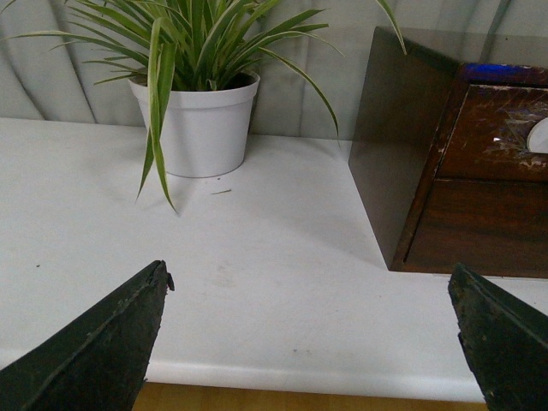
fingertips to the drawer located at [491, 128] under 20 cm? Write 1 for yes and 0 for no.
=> 0
